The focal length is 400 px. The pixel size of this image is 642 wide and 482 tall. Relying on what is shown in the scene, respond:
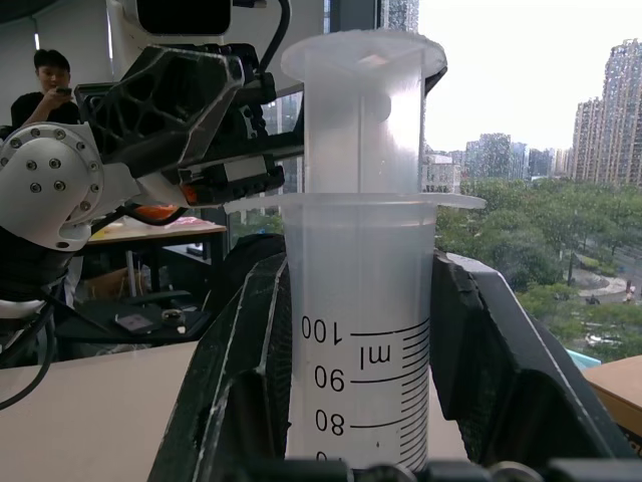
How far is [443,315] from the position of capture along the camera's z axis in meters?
0.081

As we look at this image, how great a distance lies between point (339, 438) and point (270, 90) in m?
0.122

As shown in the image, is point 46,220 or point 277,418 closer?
point 277,418

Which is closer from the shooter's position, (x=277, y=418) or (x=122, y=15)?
(x=277, y=418)

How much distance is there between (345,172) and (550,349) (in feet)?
0.161

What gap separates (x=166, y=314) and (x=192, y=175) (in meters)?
0.921

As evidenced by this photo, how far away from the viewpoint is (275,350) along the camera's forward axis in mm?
67

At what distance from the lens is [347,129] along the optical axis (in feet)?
0.273

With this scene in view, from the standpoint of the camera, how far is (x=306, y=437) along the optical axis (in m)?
0.089

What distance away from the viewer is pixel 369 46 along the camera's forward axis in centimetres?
7.9

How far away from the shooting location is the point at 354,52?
80 mm

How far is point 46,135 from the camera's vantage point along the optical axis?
8.04 inches

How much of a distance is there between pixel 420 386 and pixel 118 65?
0.156m

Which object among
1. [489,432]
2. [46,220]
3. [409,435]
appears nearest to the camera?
[489,432]

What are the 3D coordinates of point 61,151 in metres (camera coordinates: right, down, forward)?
(-0.131, -0.047, 0.202)

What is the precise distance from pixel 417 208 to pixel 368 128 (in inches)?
0.77

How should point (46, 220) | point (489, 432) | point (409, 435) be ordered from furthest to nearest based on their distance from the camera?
point (46, 220) → point (409, 435) → point (489, 432)

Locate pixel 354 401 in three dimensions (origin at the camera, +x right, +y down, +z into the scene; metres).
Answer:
(0.008, 0.034, 0.084)

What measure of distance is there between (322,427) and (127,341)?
980mm

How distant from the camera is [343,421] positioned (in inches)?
3.36

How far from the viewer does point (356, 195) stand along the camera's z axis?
0.079m

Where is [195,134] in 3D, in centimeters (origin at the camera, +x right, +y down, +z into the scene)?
(-3.3, -2.9, 10.8)
